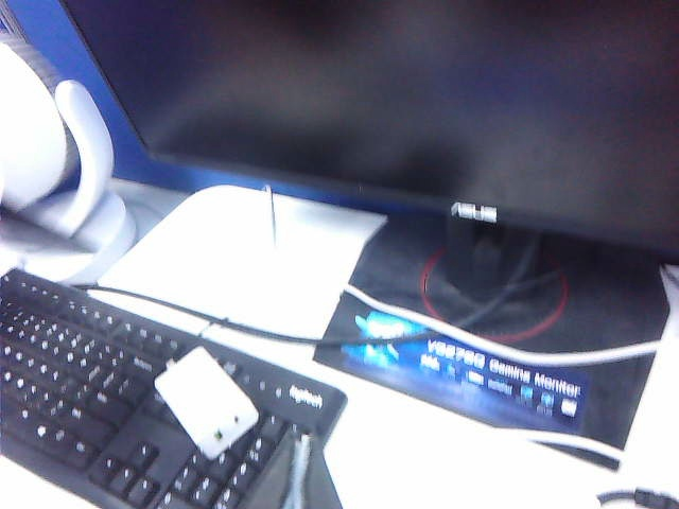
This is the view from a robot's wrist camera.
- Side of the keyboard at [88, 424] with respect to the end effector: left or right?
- left
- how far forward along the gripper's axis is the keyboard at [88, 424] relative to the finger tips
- 0.19 metres
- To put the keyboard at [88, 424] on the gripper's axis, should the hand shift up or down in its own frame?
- down
